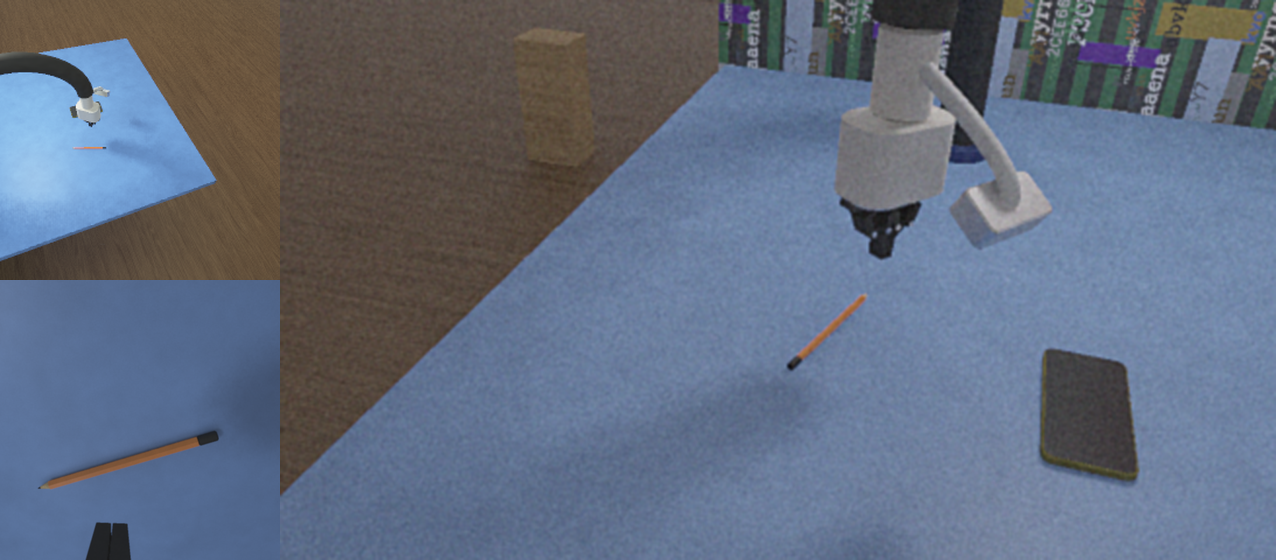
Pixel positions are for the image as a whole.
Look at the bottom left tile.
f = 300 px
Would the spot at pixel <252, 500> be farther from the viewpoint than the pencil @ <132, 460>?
yep
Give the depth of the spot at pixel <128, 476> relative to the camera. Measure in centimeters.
24.1 cm
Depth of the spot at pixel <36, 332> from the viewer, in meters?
0.178 m
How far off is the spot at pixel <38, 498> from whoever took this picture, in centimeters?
25.1 cm
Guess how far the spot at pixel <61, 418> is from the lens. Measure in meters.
0.210 m
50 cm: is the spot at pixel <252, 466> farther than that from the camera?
nope
